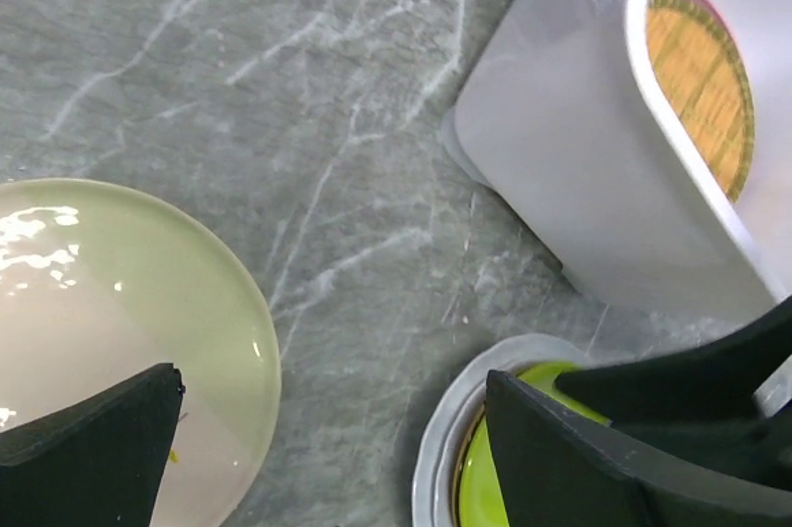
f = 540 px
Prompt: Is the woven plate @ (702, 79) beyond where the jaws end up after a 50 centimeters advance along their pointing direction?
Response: no

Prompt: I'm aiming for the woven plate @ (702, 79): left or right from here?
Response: Right, I think.

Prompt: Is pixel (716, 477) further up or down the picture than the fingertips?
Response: In the picture, pixel (716, 477) appears further down.

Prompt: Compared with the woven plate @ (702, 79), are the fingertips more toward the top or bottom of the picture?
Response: The fingertips are nearer the bottom of the picture than the woven plate @ (702, 79).

